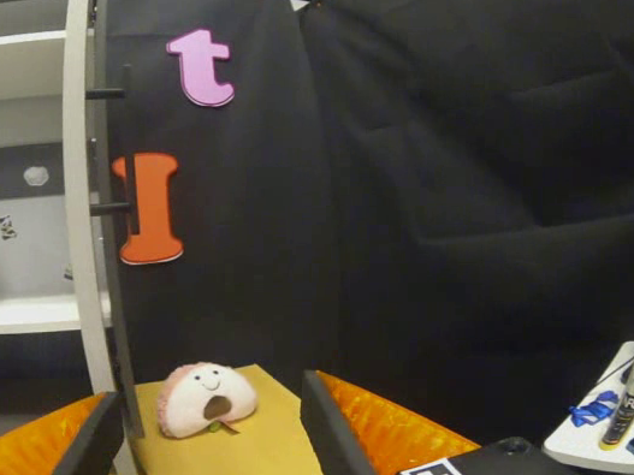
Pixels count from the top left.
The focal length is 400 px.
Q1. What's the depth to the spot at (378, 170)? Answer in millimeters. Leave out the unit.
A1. 1075

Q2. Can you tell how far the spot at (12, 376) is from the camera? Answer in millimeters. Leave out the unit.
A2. 622

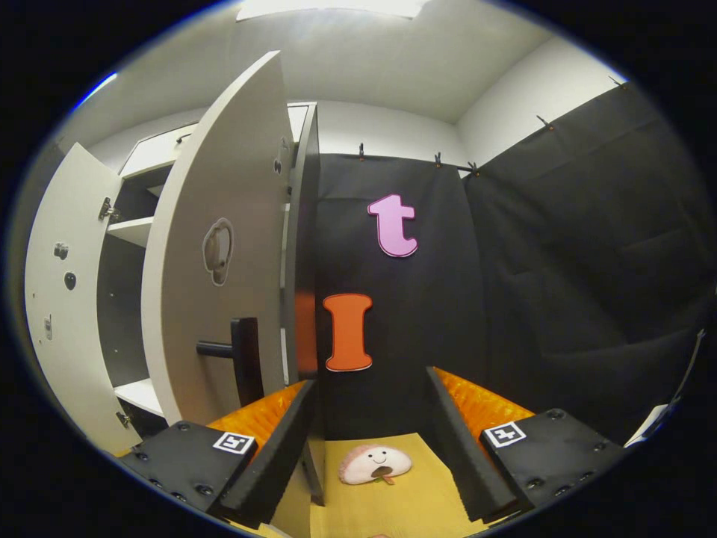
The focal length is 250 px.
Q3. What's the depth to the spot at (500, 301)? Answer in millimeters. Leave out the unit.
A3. 787

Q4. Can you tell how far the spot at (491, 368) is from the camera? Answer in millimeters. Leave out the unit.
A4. 767

